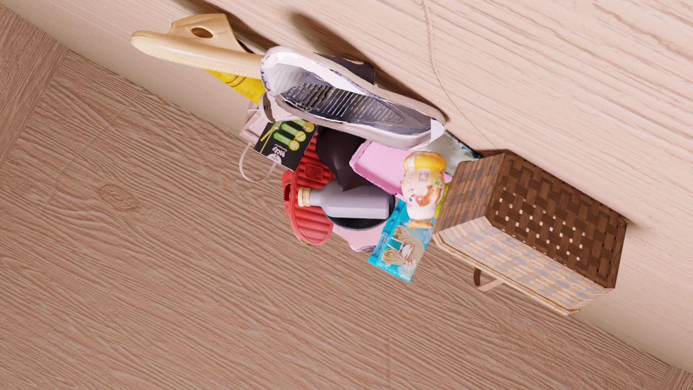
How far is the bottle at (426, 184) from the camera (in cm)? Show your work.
Opposite edges: (423, 151), (423, 227)
Real size across the line of sight: about 11.1 cm
Size in pixels = 227 - 151 = 76 px
Focal length: about 500 px
Depth = focal length * real size / size in pixels = 500 * 11.1 / 76 = 73.0 cm
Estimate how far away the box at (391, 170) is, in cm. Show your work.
Opposite edges: (353, 170), (479, 156)
Real size across the line of sight: about 20.6 cm
Size in pixels = sqrt((479 - 353)^2 + (170 - 156)^2) = 127 px
Depth = focal length * real size / size in pixels = 500 * 20.6 / 127 = 81.1 cm
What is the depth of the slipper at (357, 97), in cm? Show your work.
Opposite edges: (260, 74), (445, 120)
Real size across the line of sight: about 24.7 cm
Size in pixels = sqrt((445 - 260)^2 + (120 - 74)^2) = 191 px
Depth = focal length * real size / size in pixels = 500 * 24.7 / 191 = 64.7 cm
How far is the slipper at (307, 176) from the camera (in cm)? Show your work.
Opposite edges: (315, 134), (315, 246)
Real size across the line of sight: about 21.8 cm
Size in pixels = 246 - 134 = 112 px
Depth = focal length * real size / size in pixels = 500 * 21.8 / 112 = 97.3 cm
